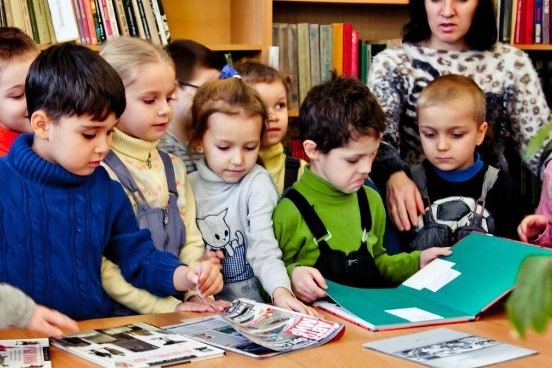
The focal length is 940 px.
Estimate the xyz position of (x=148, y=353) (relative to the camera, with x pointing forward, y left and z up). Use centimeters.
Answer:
(161, 22, -29)

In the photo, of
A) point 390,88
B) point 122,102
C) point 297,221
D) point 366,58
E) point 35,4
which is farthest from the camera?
point 366,58

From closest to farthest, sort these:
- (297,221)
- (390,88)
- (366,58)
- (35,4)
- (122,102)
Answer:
(122,102)
(297,221)
(390,88)
(35,4)
(366,58)

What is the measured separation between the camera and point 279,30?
400cm

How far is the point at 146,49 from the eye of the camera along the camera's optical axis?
7.74ft

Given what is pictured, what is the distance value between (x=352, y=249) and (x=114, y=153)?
25.1 inches

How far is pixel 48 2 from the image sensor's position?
140 inches

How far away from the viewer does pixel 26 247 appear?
1.93 meters

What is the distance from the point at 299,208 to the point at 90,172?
60 centimetres

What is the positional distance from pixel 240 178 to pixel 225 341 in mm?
745

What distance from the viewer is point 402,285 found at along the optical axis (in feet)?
7.11

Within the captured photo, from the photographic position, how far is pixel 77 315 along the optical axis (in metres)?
1.98

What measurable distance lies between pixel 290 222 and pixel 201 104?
37 cm

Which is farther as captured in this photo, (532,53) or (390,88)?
(532,53)

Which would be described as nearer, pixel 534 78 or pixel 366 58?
pixel 534 78

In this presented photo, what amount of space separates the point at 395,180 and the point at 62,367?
4.14ft

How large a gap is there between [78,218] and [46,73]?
1.02ft

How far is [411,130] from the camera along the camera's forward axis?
9.44ft

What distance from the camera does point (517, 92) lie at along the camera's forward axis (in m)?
2.94

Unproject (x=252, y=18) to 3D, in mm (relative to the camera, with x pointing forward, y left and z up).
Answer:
(3976, 98, 692)

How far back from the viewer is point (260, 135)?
2452 mm

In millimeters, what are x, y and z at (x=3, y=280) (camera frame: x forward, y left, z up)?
(1933, 571, -201)
